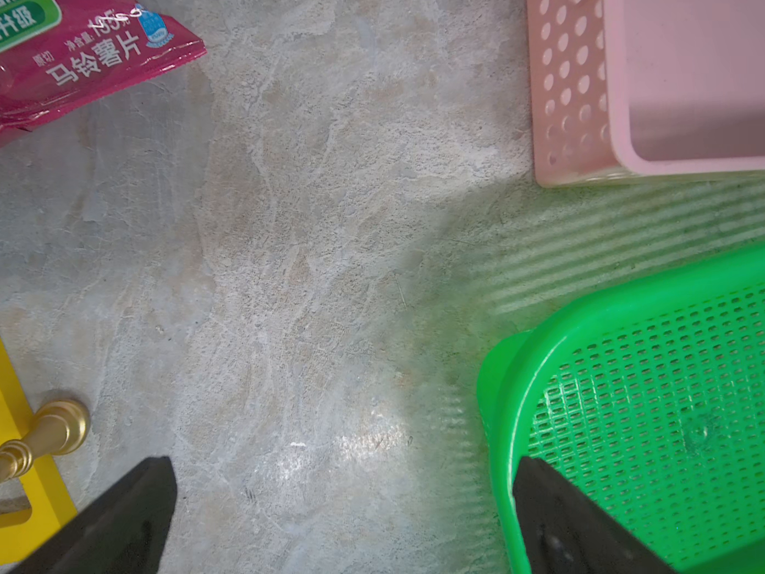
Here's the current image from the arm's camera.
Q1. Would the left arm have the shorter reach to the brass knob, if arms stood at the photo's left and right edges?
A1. Yes

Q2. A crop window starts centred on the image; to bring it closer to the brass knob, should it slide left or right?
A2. Left

